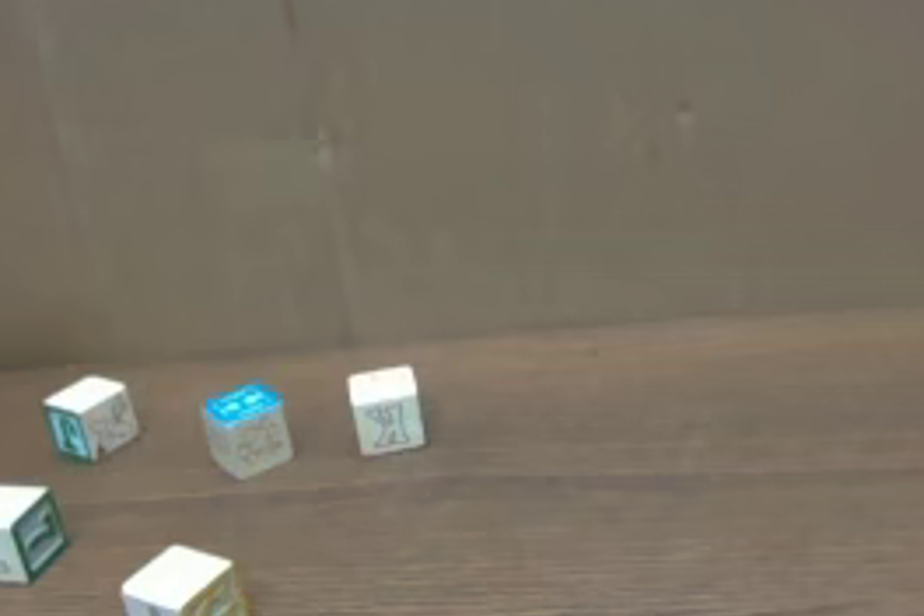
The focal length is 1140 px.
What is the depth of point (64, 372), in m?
0.679
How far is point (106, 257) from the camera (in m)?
0.653
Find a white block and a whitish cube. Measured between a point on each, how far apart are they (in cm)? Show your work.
White block: pixel (187, 603), depth: about 39.5 cm
Whitish cube: pixel (8, 530), depth: about 45.9 cm
Difference across the image: about 9.0 cm
Depth difference = 45.9 - 39.5 = 6.4 cm
Total distance = sqrt(difference across the image^2 + depth difference^2) = sqrt(9.0^2 + 6.4^2) = 11.0 cm
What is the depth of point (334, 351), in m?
0.652
